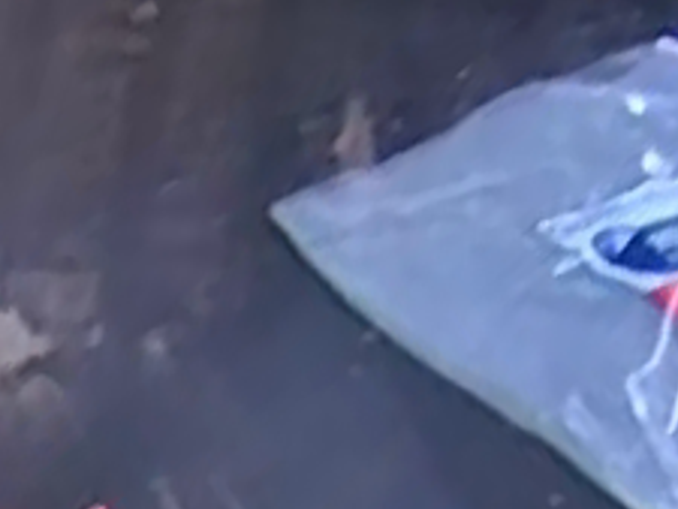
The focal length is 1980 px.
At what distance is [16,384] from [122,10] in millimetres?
191

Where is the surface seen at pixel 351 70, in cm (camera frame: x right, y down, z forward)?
(0.4, -6.5, 70.0)

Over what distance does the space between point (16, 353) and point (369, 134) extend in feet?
0.48

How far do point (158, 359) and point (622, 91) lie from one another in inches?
7.35

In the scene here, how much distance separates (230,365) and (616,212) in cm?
13.1

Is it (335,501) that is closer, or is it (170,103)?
(335,501)

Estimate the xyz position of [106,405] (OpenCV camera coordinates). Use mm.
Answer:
(-69, 45, 595)

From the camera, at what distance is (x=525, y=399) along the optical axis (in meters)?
0.54

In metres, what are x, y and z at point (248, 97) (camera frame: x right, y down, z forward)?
(-0.031, -0.055, 0.697)

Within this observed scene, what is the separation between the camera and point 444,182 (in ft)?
2.18

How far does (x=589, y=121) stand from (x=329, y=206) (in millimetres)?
93

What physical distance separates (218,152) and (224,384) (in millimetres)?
110

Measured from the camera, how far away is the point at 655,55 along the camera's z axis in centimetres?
67.6

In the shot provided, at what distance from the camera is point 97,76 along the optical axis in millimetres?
722

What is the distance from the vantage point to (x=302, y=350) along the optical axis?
617 mm

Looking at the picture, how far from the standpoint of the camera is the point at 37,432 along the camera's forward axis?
23.18 inches

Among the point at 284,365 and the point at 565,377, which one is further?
the point at 284,365

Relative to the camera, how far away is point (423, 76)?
0.70 meters

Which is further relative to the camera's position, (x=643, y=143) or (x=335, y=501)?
(x=643, y=143)

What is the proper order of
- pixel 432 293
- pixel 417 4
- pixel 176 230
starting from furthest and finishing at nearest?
pixel 417 4 → pixel 176 230 → pixel 432 293

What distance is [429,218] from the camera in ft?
2.11

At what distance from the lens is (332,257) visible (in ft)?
2.05

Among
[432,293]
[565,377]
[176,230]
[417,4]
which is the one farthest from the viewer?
[417,4]
